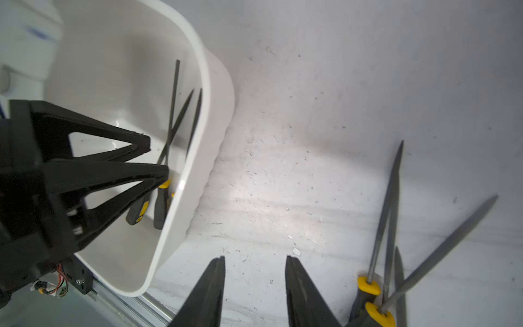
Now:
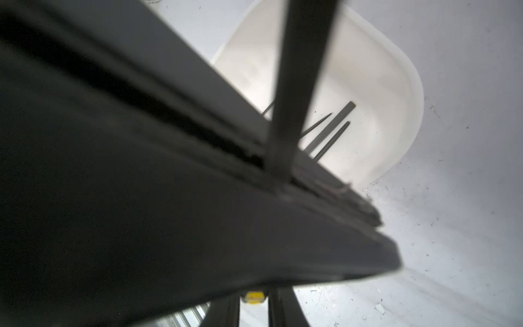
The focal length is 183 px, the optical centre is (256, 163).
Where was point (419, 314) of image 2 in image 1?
[326, 242]
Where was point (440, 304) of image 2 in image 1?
[337, 227]
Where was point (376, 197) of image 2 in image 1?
[257, 152]
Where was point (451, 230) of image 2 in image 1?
[322, 156]
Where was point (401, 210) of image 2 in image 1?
[280, 156]
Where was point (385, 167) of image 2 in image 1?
[254, 121]
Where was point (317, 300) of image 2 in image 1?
[250, 268]
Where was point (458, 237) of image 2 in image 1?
[329, 160]
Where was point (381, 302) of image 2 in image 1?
[295, 246]
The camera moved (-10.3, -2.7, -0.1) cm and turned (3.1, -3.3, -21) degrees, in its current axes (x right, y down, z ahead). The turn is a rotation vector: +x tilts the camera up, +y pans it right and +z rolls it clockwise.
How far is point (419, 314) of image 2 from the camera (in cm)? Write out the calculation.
Match in image 1: (326, 242)
Lens distortion: small, but non-square pixels can throw off triangulation
Depth ≈ 16.5 cm
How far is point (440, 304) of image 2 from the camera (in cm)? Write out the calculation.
Match in image 1: (337, 227)
Lens distortion: small, but non-square pixels can throw off triangulation
Depth ≈ 15.9 cm
